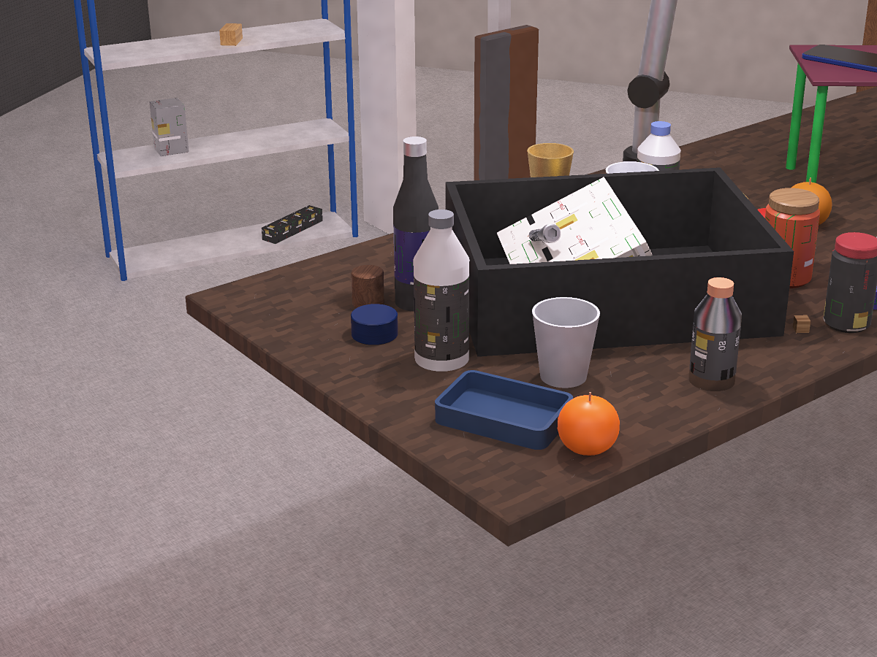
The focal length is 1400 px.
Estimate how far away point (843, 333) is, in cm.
180.7
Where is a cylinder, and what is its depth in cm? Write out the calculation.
Location: (367, 285)
Edges: (366, 265), (368, 303)
Apparent size = √((368 - 366)² + (303 - 265)²) = 38 px
Physical size ≈ 5.3 cm
Depth = focal length · physical size / apparent size = 1400 · 5.3 / 38 = 195.3 cm
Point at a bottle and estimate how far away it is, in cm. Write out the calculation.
Location: (411, 218)
Edges: (400, 308), (426, 140)
Apparent size = √((426 - 400)² + (308 - 140)²) = 170 px
Physical size ≈ 23.3 cm
Depth = focal length · physical size / apparent size = 1400 · 23.3 / 170 = 191.9 cm
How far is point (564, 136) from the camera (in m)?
4.573
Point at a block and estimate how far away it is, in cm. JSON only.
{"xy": [801, 323], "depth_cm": 180.4}
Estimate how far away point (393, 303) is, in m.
1.895
